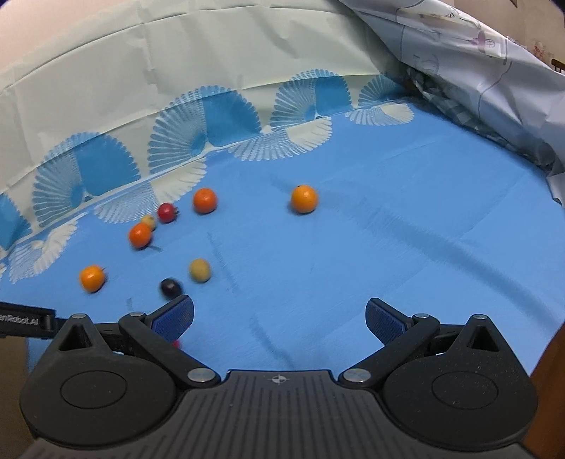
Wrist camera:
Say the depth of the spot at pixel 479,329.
I'd estimate 6.9 cm.
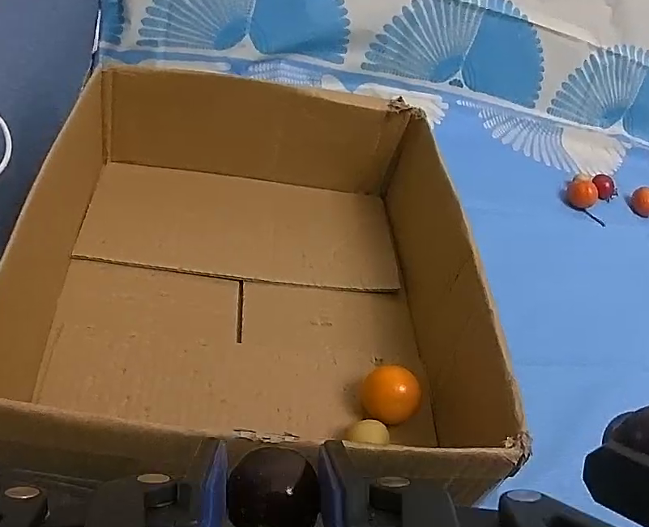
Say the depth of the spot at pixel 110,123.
I'd estimate 50.0 cm.
